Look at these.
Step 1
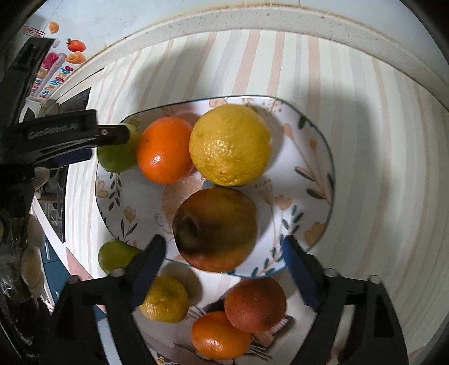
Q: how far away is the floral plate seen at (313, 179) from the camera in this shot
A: approx. 12.9cm
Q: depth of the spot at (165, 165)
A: approx. 13.4cm
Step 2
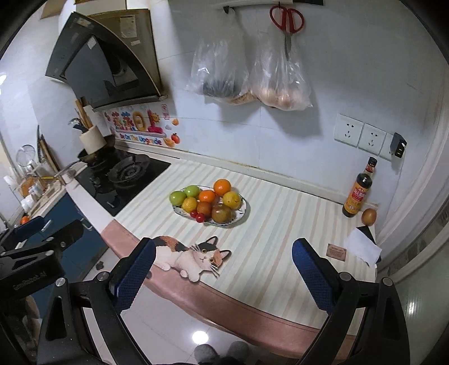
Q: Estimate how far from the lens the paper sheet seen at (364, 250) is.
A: approx. 41.8cm
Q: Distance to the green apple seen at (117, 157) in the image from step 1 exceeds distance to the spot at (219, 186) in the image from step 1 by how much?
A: approx. 2.9cm
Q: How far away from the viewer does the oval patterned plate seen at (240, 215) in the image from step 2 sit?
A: approx. 57.9cm
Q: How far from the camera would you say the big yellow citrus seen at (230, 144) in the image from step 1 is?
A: approx. 10.4cm
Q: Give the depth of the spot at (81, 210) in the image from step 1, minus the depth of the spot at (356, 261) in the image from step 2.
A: -15.2cm
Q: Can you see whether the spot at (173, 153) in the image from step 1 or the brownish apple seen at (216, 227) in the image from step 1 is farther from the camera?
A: the spot at (173, 153) in the image from step 1
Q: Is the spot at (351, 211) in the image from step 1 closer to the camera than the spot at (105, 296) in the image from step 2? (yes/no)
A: no
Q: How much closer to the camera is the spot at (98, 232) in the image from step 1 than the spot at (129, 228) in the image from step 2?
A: 35.0cm
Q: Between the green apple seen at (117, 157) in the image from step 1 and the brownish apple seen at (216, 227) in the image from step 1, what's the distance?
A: approx. 13.1cm
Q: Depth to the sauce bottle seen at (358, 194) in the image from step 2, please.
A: approx. 46.4cm
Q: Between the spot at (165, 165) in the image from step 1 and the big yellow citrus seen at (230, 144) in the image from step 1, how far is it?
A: approx. 5.9cm
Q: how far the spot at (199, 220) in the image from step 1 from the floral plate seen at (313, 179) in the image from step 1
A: approx. 9.6cm
